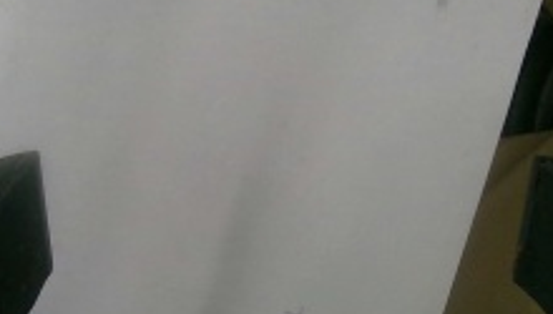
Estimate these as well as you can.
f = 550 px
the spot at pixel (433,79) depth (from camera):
0.240 metres.
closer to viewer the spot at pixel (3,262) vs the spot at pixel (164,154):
The spot at pixel (3,262).
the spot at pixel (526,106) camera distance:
0.500 metres.
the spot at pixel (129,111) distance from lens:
0.233 metres.
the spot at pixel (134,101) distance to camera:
0.232 metres.
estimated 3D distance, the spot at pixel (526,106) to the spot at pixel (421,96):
0.304 metres.
